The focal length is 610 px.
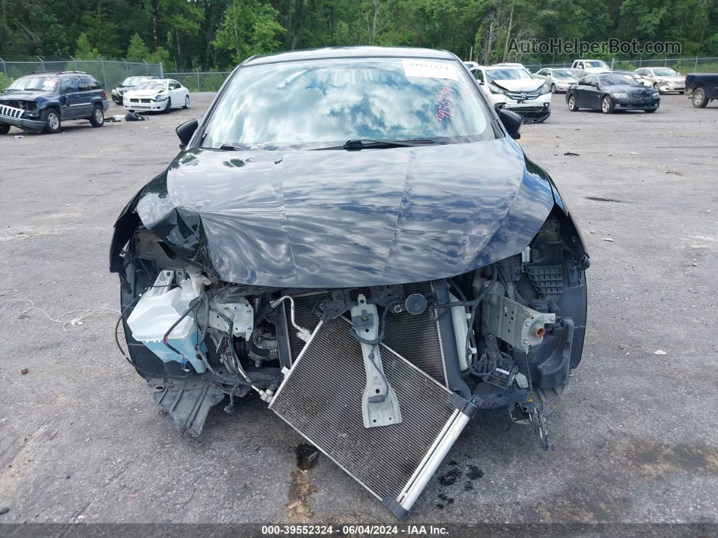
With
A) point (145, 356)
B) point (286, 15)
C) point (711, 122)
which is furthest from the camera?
point (286, 15)

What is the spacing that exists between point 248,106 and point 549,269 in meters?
2.08

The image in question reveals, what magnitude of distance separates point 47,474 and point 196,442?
2.19ft

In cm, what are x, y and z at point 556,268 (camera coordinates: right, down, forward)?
(94, 0, 289)

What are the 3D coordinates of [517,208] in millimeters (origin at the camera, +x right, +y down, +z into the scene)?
(682, -262, 2600)

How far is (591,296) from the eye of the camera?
187 inches

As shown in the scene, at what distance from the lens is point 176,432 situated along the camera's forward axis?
3.09m

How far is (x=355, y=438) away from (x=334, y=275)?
2.48 ft

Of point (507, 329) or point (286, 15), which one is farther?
point (286, 15)

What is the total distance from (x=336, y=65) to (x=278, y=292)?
6.30ft

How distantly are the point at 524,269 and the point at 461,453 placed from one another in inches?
36.0

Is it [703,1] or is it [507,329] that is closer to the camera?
[507,329]

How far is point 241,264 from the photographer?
238 cm

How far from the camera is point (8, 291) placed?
16.8ft

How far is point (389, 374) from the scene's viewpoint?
102 inches

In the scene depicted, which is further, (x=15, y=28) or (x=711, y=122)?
(x=15, y=28)

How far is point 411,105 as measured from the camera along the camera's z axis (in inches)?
144

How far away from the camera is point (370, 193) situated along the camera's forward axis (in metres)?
2.66

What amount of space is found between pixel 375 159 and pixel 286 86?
1.13m

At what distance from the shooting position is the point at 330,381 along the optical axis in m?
2.65

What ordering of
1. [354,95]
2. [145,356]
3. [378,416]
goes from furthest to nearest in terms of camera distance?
[354,95] → [145,356] → [378,416]

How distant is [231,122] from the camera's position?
3707 mm

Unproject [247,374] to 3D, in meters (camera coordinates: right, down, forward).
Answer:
(-0.52, 0.50, 2.85)
